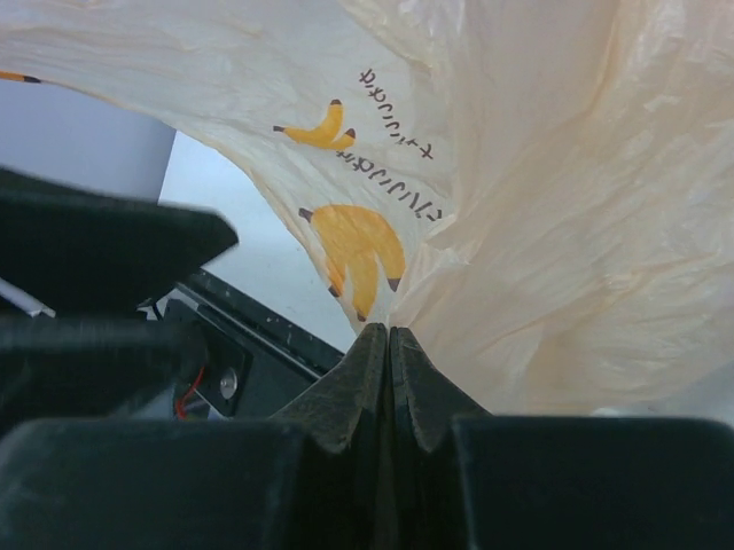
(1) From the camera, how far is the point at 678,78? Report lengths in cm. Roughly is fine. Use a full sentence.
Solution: Relative to the camera, the point at 678,78 sits at a depth of 22 centimetres.
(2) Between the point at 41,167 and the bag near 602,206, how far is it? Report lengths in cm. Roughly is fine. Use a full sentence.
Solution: The distance from the bag near 602,206 to the point at 41,167 is 70 centimetres.
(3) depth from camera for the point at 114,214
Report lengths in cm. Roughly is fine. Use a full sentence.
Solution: Measured from the camera, the point at 114,214 is 16 centimetres away.
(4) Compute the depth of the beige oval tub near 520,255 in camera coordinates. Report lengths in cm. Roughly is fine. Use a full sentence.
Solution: I don't see the beige oval tub anywhere in the frame.
